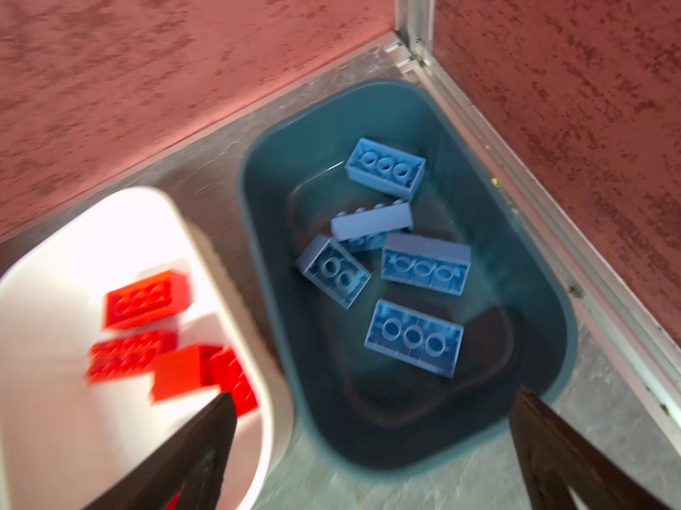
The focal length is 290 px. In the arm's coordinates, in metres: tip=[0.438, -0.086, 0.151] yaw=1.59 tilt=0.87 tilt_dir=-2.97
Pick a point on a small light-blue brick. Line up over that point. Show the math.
Small light-blue brick: at (361, 229)
Spot straight below the gripper: (397, 390)
Error right in the image ≈ -0.022 m
Error up in the image ≈ 0.110 m
Image right, in the arm's axes = (cos(yaw), sin(yaw)) = (cos(1.59), sin(1.59)) = (-0.019, 1.000)
Image up, in the arm's axes = (-sin(yaw), cos(yaw)) = (-1.000, -0.019)
Move = error right × image right + error up × image up = -0.022 × (-0.019, 1.000) + 0.110 × (-1.000, -0.019) = (-0.110, -0.024) m
Target = tip + move = (0.438, -0.086) + (-0.110, -0.024) = (0.328, -0.110) m
Length of the move = √((-0.110)² + (-0.024)²) = 0.113 m
Lined up to begin with (within 0.02 m)? 0.113 ≥ 0.02, so no
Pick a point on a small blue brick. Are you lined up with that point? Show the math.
Small blue brick: at (409, 335)
Spot straight below the gripper: (397, 390)
Error right in the image ≈ 0.012 m
Error up in the image ≈ 0.035 m
Image right, in the arm's axes = (cos(yaw), sin(yaw)) = (cos(1.59), sin(1.59)) = (-0.019, 1.000)
Image up, in the arm's axes = (-sin(yaw), cos(yaw)) = (-1.000, -0.019)
Move = error right × image right + error up × image up = 0.012 × (-0.019, 1.000) + 0.035 × (-1.000, -0.019) = (-0.035, 0.011) m
Target = tip + move = (0.438, -0.086) + (-0.035, 0.011) = (0.403, -0.075) m
Length of the move = √((-0.035)² + 0.011²) = 0.037 m
Lined up (within 0.02 m)? 0.037 ≥ 0.02, so no
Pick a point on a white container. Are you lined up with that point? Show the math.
White container: at (69, 434)
Spot straight below the gripper: (397, 390)
Error right in the image ≈ -0.240 m
Error up in the image ≈ -0.027 m
Image right, in the arm's axes = (cos(yaw), sin(yaw)) = (cos(1.59), sin(1.59)) = (-0.019, 1.000)
Image up, in the arm's axes = (-sin(yaw), cos(yaw)) = (-1.000, -0.019)
Move = error right × image right + error up × image up = -0.240 × (-0.019, 1.000) + (-0.027) × (-1.000, -0.019) = (0.032, -0.239) m
Target = tip + move = (0.438, -0.086) + (0.032, -0.239) = (0.470, -0.325) m
Length of the move = √(0.032² + (-0.239)²) = 0.241 m
Lined up (within 0.02 m)? 0.241 ≥ 0.02, so no
